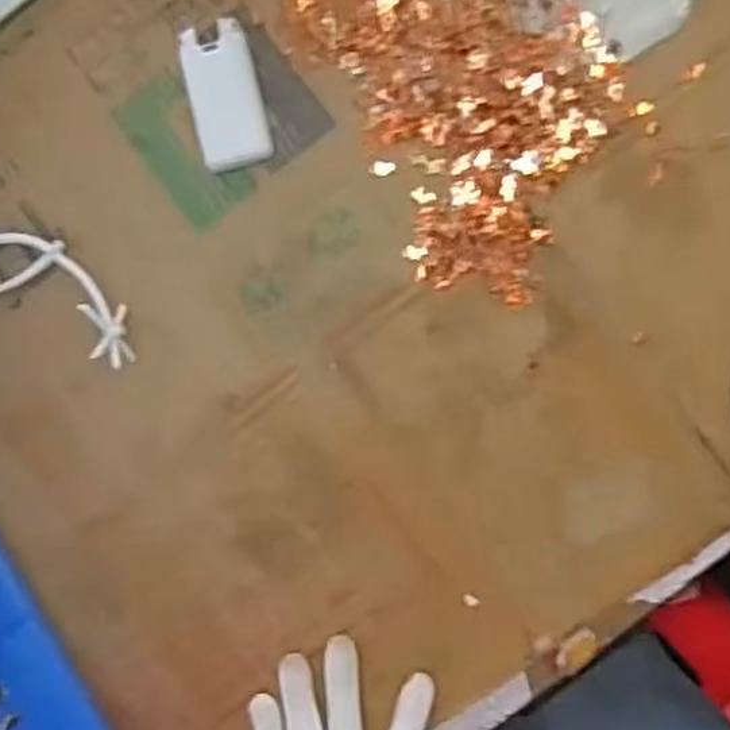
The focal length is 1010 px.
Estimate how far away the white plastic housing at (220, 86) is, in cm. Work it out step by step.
Edges: (218, 19), (255, 166)
True span ≈ 9.7 cm
Span in pixels = √((255 - 218)² + (166 - 19)²) = 152 px
Distance from the camera = focal length × true span / span in pixels = 1010 × 9.7 / 152 = 64.5 cm
